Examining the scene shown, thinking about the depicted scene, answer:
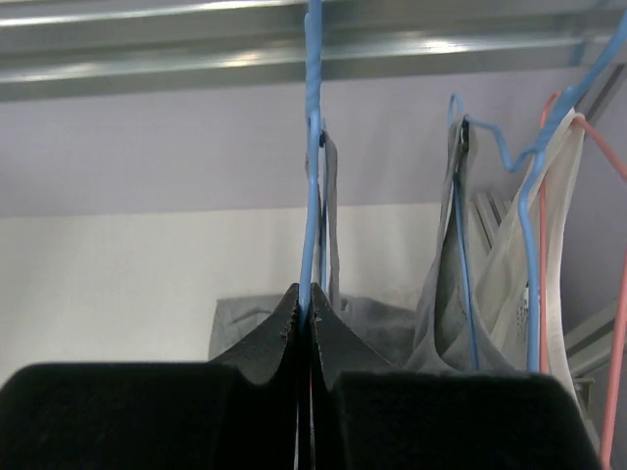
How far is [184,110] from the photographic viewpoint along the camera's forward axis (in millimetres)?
544

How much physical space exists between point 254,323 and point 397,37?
49.9 cm

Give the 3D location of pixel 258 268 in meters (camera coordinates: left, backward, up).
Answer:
(0.094, -0.655, -0.052)

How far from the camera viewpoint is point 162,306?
0.626 meters

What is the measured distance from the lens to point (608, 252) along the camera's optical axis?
478 mm

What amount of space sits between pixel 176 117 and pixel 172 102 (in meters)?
0.027

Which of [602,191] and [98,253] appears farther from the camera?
[98,253]

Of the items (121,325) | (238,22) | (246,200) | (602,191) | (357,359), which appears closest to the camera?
(357,359)

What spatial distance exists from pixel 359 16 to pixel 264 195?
58.1 centimetres

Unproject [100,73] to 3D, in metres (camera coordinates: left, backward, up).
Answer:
(0.080, -0.142, 0.061)

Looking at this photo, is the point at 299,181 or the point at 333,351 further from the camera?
the point at 299,181

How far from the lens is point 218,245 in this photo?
2.252 feet

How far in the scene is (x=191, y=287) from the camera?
0.642 meters

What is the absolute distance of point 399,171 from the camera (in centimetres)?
64.6

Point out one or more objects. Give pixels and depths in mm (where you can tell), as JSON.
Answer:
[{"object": "grey tank top strap", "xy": [329, 215]}, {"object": "pink hanger", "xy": [616, 367]}, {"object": "top rail", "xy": [196, 49], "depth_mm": 137}, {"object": "grey garment", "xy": [447, 294], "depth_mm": 329}, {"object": "blue hanger", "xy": [312, 175]}, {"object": "white garment", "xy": [508, 264], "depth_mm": 368}]

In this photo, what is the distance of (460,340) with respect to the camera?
28.0 centimetres

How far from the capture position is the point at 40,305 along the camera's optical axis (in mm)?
641

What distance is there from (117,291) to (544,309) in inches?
24.58
